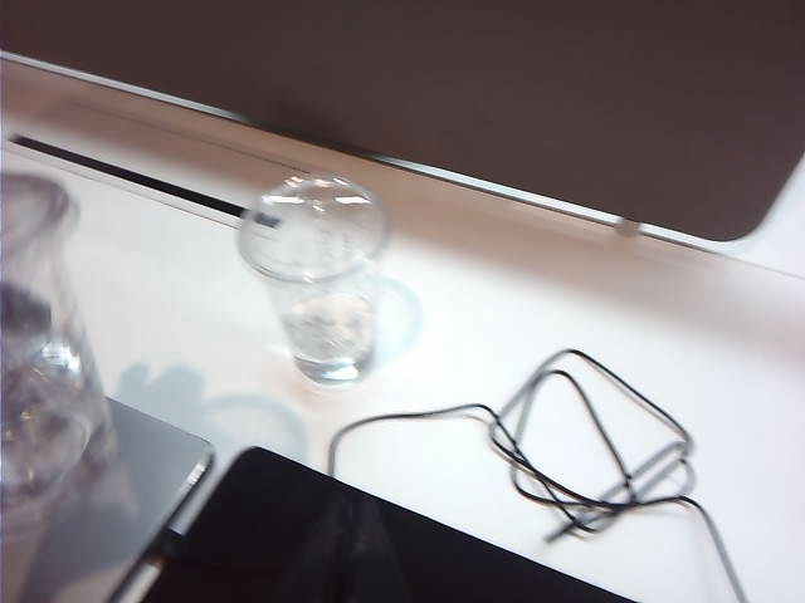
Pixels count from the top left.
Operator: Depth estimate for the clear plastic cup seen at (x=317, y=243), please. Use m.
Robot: 0.35 m.
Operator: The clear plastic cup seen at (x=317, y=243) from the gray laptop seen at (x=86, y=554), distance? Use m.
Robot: 0.24 m.
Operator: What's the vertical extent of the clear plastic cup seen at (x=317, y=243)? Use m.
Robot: 0.15 m.
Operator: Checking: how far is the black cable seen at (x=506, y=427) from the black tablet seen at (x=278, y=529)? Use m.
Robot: 0.17 m.
